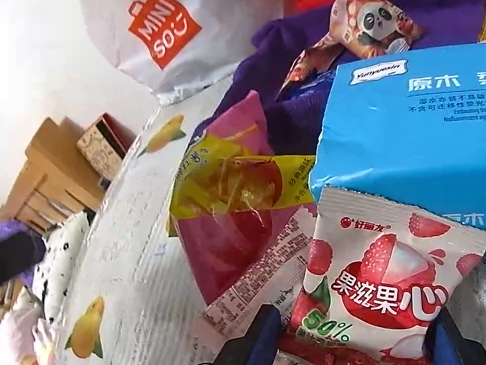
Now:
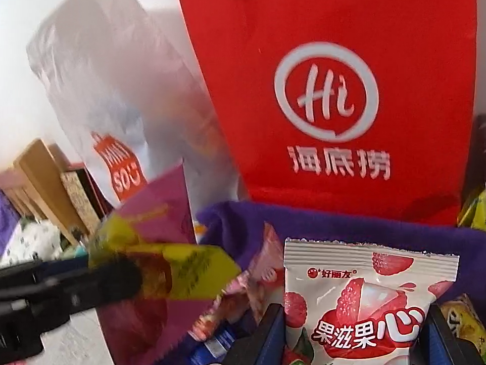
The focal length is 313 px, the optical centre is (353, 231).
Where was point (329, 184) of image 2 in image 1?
out of view
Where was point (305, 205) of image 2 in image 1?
out of view
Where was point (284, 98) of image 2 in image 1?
out of view
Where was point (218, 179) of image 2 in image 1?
[265, 8]
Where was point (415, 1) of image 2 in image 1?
out of view
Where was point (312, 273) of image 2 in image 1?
moved
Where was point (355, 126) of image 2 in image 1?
out of view
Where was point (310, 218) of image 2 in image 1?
out of view
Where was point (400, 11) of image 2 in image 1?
out of view
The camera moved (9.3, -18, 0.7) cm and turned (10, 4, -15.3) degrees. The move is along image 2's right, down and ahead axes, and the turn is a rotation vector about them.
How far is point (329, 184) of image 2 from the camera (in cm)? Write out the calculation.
Same point in image 1: out of view, so can't triangulate
Estimated depth ≈ 29.1 cm
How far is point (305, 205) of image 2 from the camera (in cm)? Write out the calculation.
Same point in image 1: out of view, so can't triangulate
Estimated depth ≈ 31.9 cm
